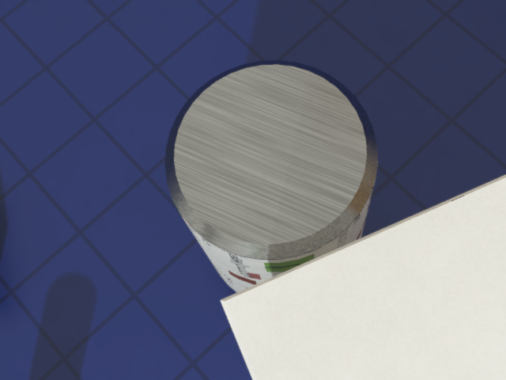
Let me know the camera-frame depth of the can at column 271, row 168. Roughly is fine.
9 inches
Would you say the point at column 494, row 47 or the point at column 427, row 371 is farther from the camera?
the point at column 494, row 47
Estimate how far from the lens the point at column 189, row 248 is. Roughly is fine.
13 inches
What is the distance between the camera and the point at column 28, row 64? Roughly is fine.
15 inches
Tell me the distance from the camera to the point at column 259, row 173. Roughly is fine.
9 inches
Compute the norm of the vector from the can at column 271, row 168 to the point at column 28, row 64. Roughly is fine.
8 inches
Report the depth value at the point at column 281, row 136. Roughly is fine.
9 inches
